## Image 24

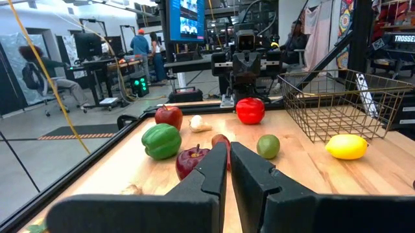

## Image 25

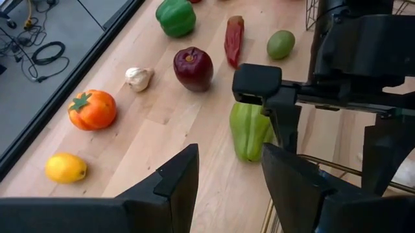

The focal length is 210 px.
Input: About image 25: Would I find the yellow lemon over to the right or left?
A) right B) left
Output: B)
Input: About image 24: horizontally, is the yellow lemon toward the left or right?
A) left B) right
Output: B)
